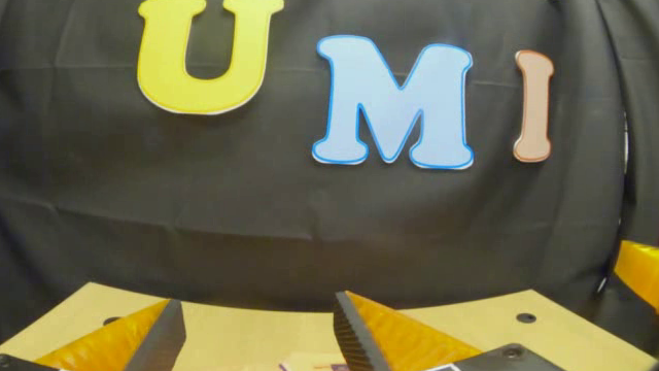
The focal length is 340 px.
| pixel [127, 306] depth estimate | 55.6 cm |
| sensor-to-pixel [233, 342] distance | 52.8 cm |
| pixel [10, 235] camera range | 58.5 cm |
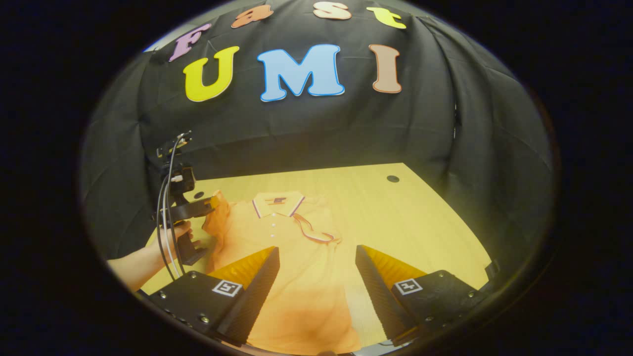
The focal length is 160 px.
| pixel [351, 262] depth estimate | 30.7 cm |
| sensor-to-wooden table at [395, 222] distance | 39.7 cm |
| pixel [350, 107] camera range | 56.9 cm |
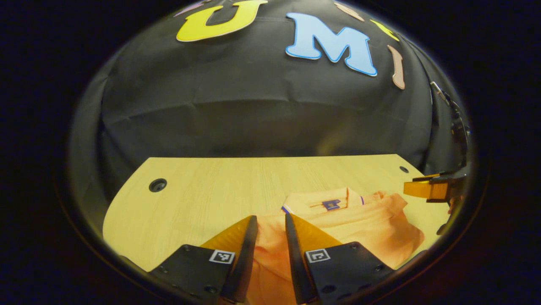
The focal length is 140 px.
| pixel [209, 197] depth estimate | 24.0 cm |
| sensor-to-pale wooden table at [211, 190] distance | 26.0 cm |
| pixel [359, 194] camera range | 26.2 cm |
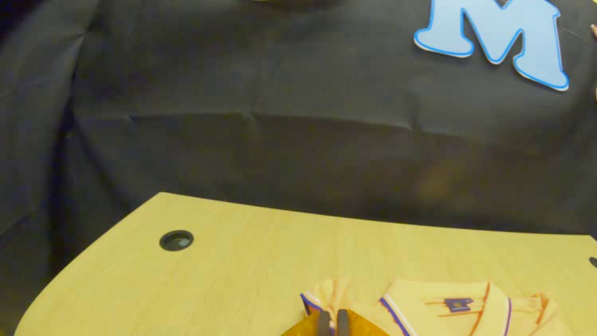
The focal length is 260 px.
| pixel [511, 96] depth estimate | 35.3 cm |
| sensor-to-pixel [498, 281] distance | 25.2 cm |
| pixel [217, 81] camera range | 48.2 cm |
